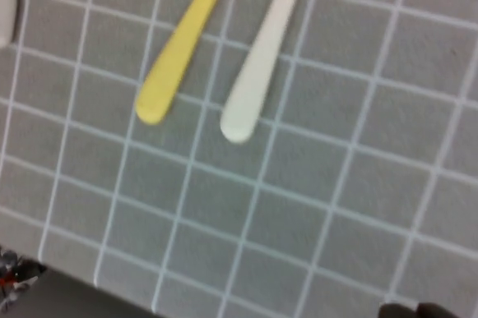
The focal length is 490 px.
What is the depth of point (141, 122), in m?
0.343
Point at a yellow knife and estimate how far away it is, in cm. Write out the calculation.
Position in the image: (166, 74)
Opposite edges: (161, 52), (187, 64)
Size in pixels = sqrt((187 - 161)^2 + (64 - 52)^2) = 29 px
Actual size: about 2.0 cm
Distance from the camera = focal length * actual size / size in pixels = 490 * 2.0 / 29 = 33.8 cm
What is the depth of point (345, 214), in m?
0.319
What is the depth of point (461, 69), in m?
0.295
